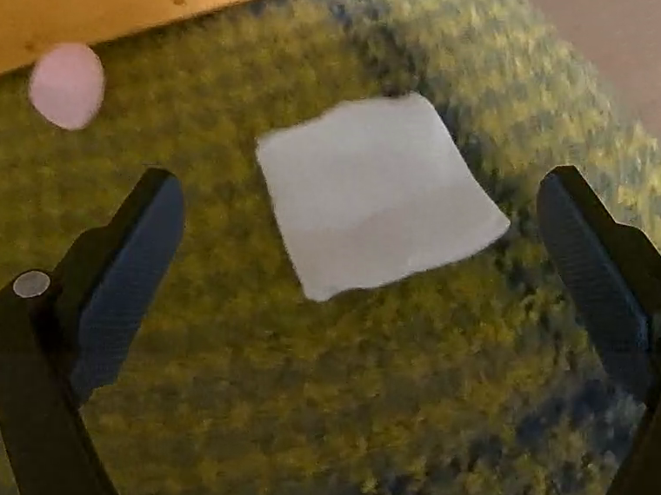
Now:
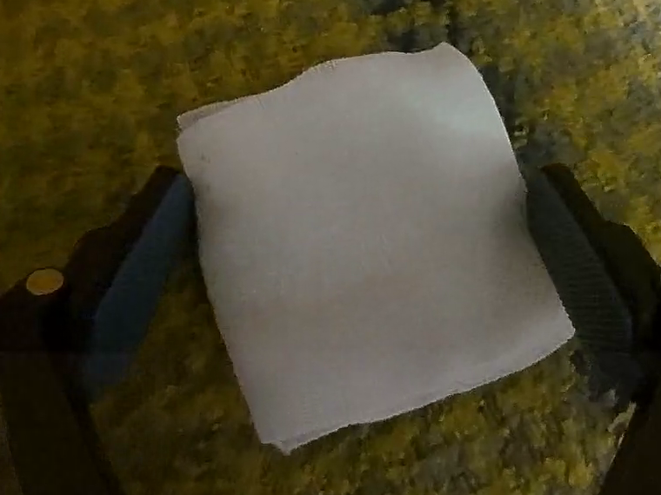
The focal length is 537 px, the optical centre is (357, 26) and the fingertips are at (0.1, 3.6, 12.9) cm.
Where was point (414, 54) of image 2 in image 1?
[394, 98]
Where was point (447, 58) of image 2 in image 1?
[414, 100]
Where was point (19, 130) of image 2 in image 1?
[150, 154]
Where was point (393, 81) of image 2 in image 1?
[381, 114]
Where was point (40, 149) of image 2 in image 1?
[167, 164]
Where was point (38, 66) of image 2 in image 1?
[160, 115]
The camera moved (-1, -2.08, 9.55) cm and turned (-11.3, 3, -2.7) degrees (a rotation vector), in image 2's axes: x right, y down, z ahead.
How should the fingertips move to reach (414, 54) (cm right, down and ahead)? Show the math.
Same point in image 1: (394, 98)
Lens distortion: small
With the camera's turn undone = (394, 98) rotated by (11.3, -3, 2.7) degrees = (365, -7)
Shift in y = -7 − 54 = -61 px
Pixels from centre = -7 − 26 = -33 px
Depth = (focal length × move down − pixels from centre × move ahead) ÷ shift = (537 × (-2.08) − (-33) × 9.55) ÷ (-61) = (-1116.96 − (-315.15)) ÷ (-61) = -801.81 ÷ (-61) = 13.1 cm
Right of the camera = (x − centre x) × depth ÷ focal length = (414 − 357) × 13.1 ÷ 537 = 1.4 cm
Down from the camera = (y − centre y) × depth ÷ focal length = (54 − 26) × 13.1 ÷ 537 = 0.7 cm
Offset = (right, down, depth) − fingertips = (1.4, 0.7, 13.1) − (0.1, 3.6, 12.9) = (1.3, -2.9, 0.2) cm
Between the fingers? no
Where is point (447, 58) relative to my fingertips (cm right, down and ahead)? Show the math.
Same point in image 1: (414, 100)
Lens distortion: small
With the camera's turn undone = (414, 100) rotated by (11.3, -3, 2.7) degrees = (384, -5)
Shift in x = 384 − 447 = -63 px
Pixels from centre = 384 − 357 = 27 px
Depth = (focal length × move right − pixels from centre × move ahead) ÷ shift = (537 × (-1) − 27 × 9.55) ÷ (-63) = (-537 − 257.85) ÷ (-63) = -794.85 ÷ (-63) = 12.6 cm
Right of the camera = (x − centre x) × depth ÷ focal length = (447 − 357) × 12.6 ÷ 537 = 2.1 cm
Down from the camera = (y − centre y) × depth ÷ focal length = (58 − 26) × 12.6 ÷ 537 = 0.8 cm
Offset = (right, down, depth) − fingertips = (2.1, 0.8, 12.6) − (0.1, 3.6, 12.9) = (2.0, -2.8, -0.3) cm
Between the fingers? no
